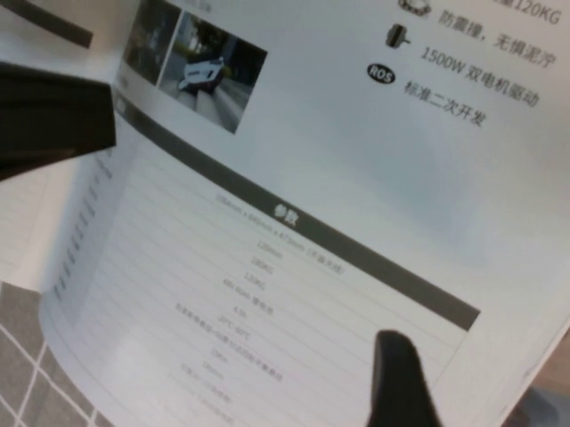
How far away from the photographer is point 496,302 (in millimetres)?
152

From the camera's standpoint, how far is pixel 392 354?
102mm

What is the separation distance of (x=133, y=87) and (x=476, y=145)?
130 millimetres

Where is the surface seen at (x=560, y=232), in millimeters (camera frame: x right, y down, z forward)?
(73, 2, 143)

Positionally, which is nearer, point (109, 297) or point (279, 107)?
point (279, 107)

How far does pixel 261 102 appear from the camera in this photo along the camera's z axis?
0.595ft

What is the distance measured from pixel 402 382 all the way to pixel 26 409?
0.860ft

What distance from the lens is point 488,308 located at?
0.153 m

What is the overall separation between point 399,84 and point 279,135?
42 millimetres

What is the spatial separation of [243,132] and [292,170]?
0.023 metres

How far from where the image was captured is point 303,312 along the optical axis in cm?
18.0

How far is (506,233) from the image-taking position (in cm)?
14.9

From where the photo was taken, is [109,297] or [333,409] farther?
[109,297]

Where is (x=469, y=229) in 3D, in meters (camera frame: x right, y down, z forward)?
(0.053, 0.001, 0.153)

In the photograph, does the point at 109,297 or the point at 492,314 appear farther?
the point at 109,297

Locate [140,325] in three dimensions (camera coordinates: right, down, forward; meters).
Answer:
(-0.057, 0.040, 0.217)

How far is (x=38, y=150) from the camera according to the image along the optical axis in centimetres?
18.8

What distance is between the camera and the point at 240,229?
189 millimetres

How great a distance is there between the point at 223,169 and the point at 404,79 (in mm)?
69

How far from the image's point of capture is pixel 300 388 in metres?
0.183

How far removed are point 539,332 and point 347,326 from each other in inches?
2.16
